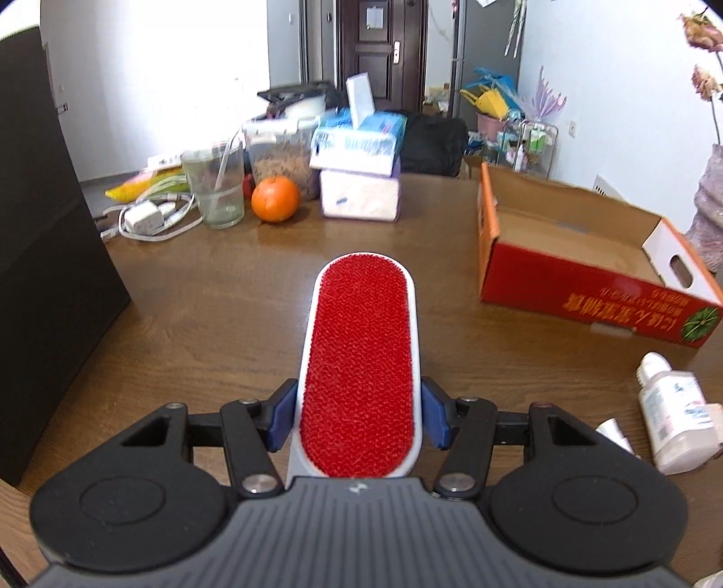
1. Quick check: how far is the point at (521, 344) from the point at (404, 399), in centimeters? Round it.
19 centimeters
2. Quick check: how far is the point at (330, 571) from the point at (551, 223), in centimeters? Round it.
53 centimeters
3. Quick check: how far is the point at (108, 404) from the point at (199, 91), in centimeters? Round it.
290 centimeters
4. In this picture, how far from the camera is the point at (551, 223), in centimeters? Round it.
45 centimeters
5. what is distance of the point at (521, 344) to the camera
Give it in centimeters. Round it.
28 centimeters
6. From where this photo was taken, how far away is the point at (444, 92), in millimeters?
3465 millimeters
